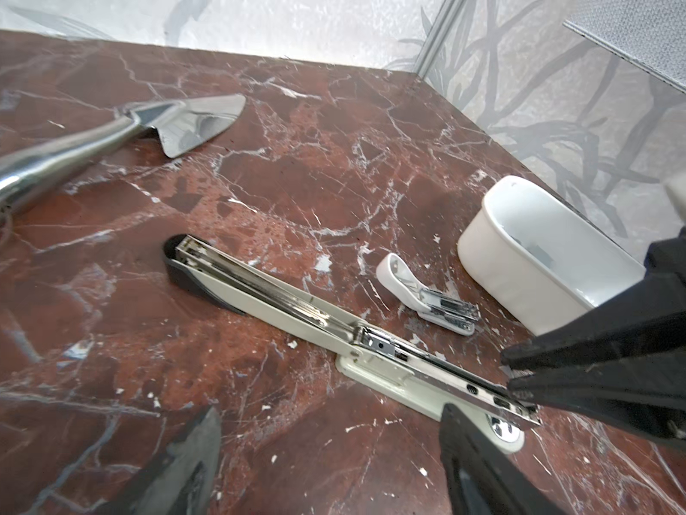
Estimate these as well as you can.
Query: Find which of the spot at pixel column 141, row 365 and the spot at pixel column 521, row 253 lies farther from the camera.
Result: spot at pixel column 521, row 253
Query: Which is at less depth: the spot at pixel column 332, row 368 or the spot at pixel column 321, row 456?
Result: spot at pixel column 321, row 456
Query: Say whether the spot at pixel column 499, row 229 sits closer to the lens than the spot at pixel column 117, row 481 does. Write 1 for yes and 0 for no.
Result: 0
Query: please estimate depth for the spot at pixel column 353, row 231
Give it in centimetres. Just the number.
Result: 30.0
